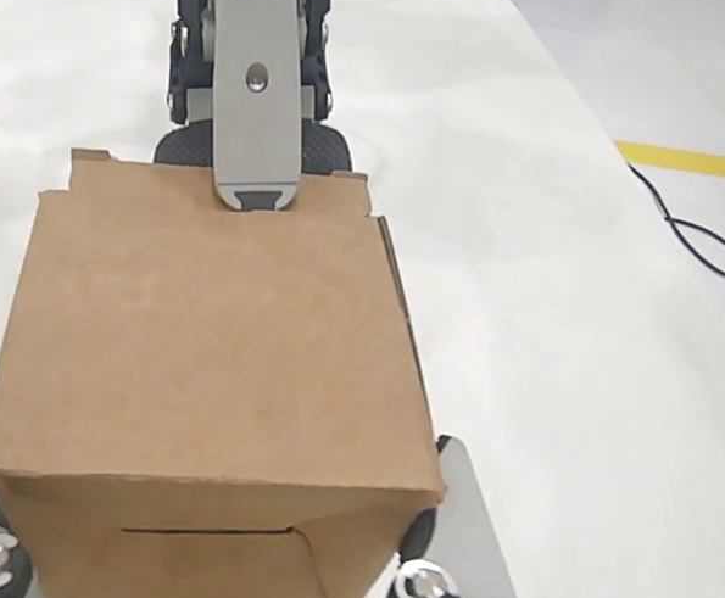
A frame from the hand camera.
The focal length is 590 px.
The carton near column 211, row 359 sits 10.6 centimeters from the camera.
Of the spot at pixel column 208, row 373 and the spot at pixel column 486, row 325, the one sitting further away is the spot at pixel column 486, row 325.
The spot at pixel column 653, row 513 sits 22.5 centimeters from the camera.
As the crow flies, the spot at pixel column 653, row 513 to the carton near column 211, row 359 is 19.0 centimeters.
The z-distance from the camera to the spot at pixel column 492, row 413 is 23.5 centimeters.
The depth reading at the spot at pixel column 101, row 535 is 9.6 centimeters.
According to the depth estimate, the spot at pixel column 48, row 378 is 9.5 centimeters from the camera.
